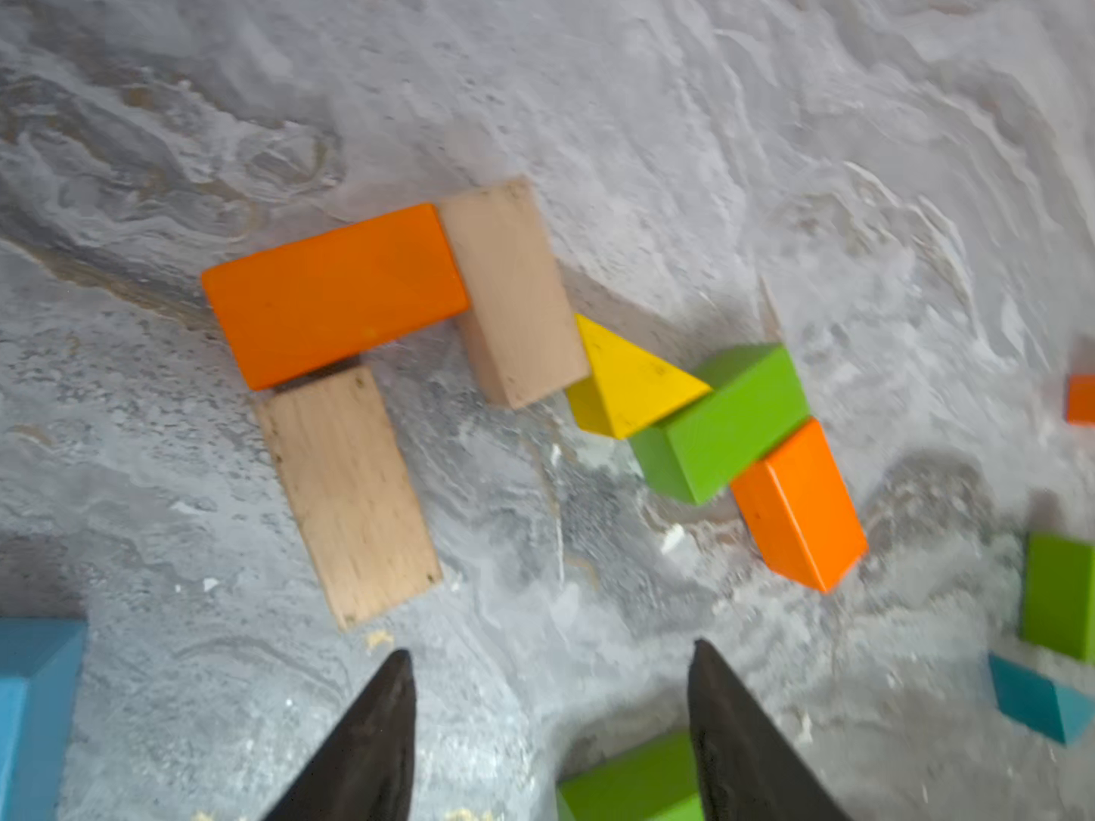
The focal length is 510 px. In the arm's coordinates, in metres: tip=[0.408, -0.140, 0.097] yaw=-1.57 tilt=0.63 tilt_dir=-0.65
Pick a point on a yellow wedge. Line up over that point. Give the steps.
Yellow wedge: at (625, 378)
Where the gripper would land: (455, 543)
Error right in the picture ≈ 0.047 m
Error up in the picture ≈ 0.051 m
Picture right, in the arm's axes = (cos(yaw), sin(yaw)) = (cos(-1.57), sin(-1.57)) = (0.001, -1.000)
Picture up, in the arm's axes = (-sin(yaw), cos(yaw)) = (1.000, 0.001)
Move = error right × picture right + error up × picture up = 0.047 × (0.001, -1.000) + 0.051 × (1.000, 0.001) = (0.051, -0.047) m
New position = tip + move = (0.408, -0.140) + (0.051, -0.047) = (0.459, -0.187) m
Length of the move = √(0.051² + (-0.047)²) = 0.069 m
Already lined up (within 0.02 m)? 0.069 ≥ 0.02, so no
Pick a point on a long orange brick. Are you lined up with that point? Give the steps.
Long orange brick: at (335, 292)
Where the gripper would land: (455, 543)
Error right in the picture ≈ -0.037 m
Error up in the picture ≈ 0.071 m
Picture right, in the arm's axes = (cos(yaw), sin(yaw)) = (cos(-1.57), sin(-1.57)) = (0.001, -1.000)
Picture up, in the arm's axes = (-sin(yaw), cos(yaw)) = (1.000, 0.001)
Move = error right × picture right + error up × picture up = -0.037 × (0.001, -1.000) + 0.071 × (1.000, 0.001) = (0.071, 0.037) m
New position = tip + move = (0.408, -0.140) + (0.071, 0.037) = (0.479, -0.103) m
Length of the move = √(0.071² + 0.037²) = 0.080 m
Lined up (within 0.02 m)? 0.080 ≥ 0.02, so no
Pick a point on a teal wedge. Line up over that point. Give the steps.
Teal wedge: at (1042, 699)
Where the gripper would land: (455, 543)
Error right in the picture ≈ 0.301 m
Error up in the picture ≈ -0.105 m
Picture right, in the arm's axes = (cos(yaw), sin(yaw)) = (cos(-1.57), sin(-1.57)) = (0.001, -1.000)
Picture up, in the arm's axes = (-sin(yaw), cos(yaw)) = (1.000, 0.001)
Move = error right × picture right + error up × picture up = 0.301 × (0.001, -1.000) + (-0.105) × (1.000, 0.001) = (-0.105, -0.301) m
New position = tip + move = (0.408, -0.140) + (-0.105, -0.301) = (0.303, -0.441) m
Length of the move = √((-0.105)² + (-0.301)²) = 0.319 m
Already lined up (within 0.02 m)? 0.319 ≥ 0.02, so no
